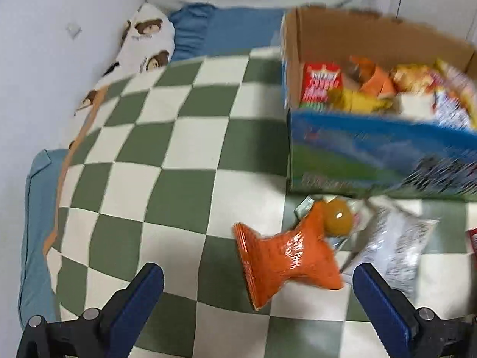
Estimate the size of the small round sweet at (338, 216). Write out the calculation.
Real size ≈ 3.8 cm
Edge pixels: (338, 197), (338, 236)
Size in the image = 236 - 197 = 39 px
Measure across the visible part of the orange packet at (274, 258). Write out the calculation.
Real size ≈ 8.0 cm
Edge pixels: (243, 267), (328, 245)
Size in the image = √((328 - 243)² + (267 - 245)²) = 88 px
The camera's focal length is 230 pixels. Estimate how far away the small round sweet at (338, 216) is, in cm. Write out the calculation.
Distance from the camera = focal length × real size / size in the image = 230 × 3.8 / 39 = 22.4 cm
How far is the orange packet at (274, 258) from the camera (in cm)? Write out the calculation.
Distance from the camera = focal length × real size / size in the image = 230 × 8.0 / 88 = 20.9 cm
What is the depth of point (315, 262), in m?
0.193
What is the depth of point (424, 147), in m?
0.139
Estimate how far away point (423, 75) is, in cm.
24.0
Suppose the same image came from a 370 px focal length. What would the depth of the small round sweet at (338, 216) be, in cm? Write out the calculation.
Distance from the camera = focal length × real size / size in the image = 370 × 3.8 / 39 = 36.1 cm
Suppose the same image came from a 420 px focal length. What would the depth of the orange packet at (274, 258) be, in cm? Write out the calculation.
Distance from the camera = focal length × real size / size in the image = 420 × 8.0 / 88 = 38.2 cm
